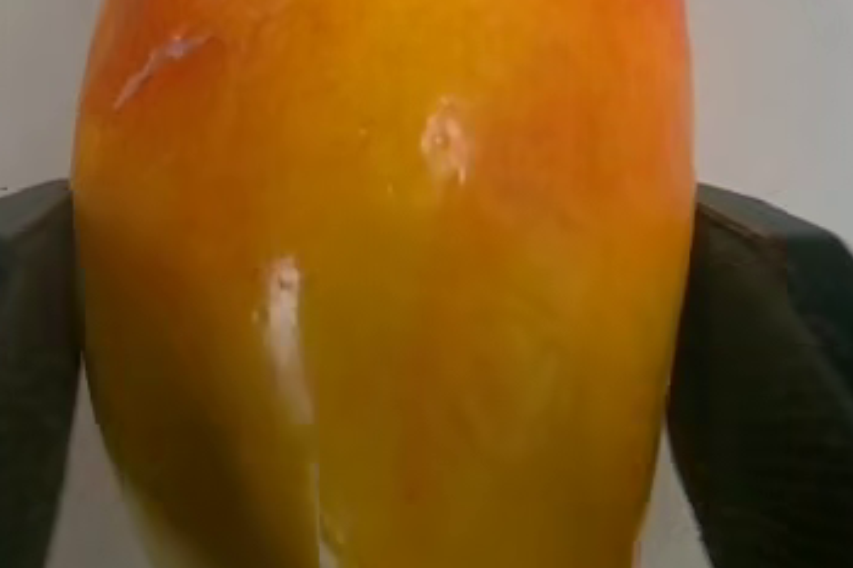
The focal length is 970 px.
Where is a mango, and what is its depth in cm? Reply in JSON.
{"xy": [381, 169], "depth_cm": 6.7}
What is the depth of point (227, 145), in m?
0.07
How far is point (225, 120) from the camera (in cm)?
7.1
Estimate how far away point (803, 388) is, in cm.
6.6
